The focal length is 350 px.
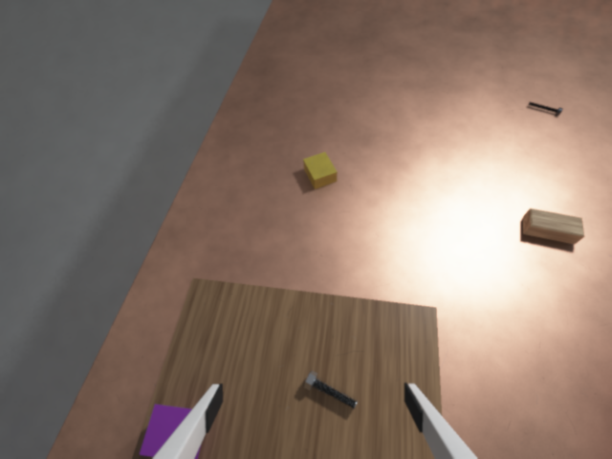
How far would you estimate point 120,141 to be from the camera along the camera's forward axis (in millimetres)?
1656

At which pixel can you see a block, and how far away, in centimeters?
(319, 170), 38.8 centimeters

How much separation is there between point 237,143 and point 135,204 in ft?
3.91

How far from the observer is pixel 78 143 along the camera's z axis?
1660 mm

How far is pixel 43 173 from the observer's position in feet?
5.15

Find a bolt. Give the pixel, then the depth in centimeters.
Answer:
(328, 390), 27.5 centimeters

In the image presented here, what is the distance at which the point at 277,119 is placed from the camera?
0.46 m

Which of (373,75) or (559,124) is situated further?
(373,75)

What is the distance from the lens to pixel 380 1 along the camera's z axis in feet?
1.98

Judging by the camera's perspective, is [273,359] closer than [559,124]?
Yes

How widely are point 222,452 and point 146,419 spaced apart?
6.8 centimetres

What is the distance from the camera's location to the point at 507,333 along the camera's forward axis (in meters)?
0.30

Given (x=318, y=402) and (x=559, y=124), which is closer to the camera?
(x=318, y=402)

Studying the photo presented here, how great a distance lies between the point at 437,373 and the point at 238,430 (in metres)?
0.17

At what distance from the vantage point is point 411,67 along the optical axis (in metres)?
0.50

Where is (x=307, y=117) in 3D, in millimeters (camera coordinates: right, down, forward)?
(2, -147, 459)

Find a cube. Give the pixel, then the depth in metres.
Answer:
[163,427], 0.248 metres

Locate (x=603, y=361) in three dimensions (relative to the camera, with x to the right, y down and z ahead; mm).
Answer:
(245, 109, 288)

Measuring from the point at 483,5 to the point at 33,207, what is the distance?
171.5cm

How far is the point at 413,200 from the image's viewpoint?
0.38 meters
